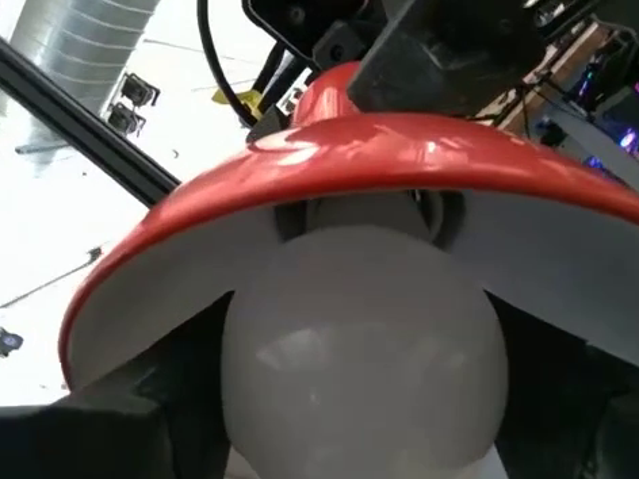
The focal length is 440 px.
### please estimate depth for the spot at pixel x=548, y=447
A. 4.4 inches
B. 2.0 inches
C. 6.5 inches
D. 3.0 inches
D

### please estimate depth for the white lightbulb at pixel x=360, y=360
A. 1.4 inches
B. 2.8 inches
B

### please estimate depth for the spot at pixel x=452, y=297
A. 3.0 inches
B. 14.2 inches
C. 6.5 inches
A

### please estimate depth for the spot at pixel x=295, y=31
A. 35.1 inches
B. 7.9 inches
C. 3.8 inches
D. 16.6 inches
B

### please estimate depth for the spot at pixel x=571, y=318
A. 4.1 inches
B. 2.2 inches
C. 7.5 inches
A

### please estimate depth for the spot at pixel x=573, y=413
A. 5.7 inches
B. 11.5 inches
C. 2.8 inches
C

